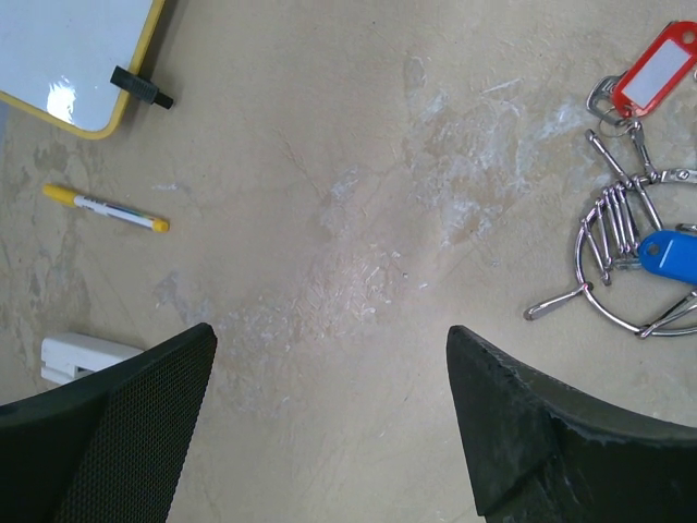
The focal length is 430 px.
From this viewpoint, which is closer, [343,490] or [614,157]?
[614,157]

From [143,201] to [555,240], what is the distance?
30.9cm

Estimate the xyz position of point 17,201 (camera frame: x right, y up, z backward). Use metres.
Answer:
(-0.327, 0.063, -0.407)

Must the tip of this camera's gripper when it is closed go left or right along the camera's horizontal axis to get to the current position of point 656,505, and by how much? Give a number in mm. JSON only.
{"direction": "right", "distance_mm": 47}

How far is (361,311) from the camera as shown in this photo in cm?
28.1

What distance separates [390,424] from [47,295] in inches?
13.72

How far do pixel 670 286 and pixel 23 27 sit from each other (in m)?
0.432

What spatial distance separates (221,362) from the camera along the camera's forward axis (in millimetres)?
327

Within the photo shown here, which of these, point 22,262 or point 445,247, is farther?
point 22,262

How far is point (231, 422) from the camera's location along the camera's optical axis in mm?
328

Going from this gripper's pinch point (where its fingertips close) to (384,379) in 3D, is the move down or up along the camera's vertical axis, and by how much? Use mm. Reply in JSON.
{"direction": "down", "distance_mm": 50}

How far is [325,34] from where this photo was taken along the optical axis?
276 millimetres

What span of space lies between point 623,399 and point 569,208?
4.24 inches

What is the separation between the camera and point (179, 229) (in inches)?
13.13

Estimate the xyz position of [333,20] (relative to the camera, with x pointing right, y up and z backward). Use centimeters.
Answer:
(-1.3, 15.9, -27.3)

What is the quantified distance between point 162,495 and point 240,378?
0.221m

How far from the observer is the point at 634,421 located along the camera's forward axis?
0.232 ft

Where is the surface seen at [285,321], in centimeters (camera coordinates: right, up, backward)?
(-4.9, -4.0, -30.3)

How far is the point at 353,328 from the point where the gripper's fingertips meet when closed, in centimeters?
13.7

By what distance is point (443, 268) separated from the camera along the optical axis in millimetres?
259

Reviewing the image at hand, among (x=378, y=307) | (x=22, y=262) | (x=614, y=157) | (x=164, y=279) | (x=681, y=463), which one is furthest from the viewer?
(x=22, y=262)

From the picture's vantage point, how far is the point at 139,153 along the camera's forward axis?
0.343m

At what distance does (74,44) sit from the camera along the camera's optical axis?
0.964ft

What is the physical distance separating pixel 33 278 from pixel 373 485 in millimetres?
373

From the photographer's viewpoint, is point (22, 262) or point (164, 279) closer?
point (164, 279)

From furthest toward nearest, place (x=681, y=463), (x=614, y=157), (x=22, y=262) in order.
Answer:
(x=22, y=262)
(x=614, y=157)
(x=681, y=463)

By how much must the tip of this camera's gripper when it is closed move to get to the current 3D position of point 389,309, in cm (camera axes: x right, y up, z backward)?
(3.1, -0.4, -12.5)
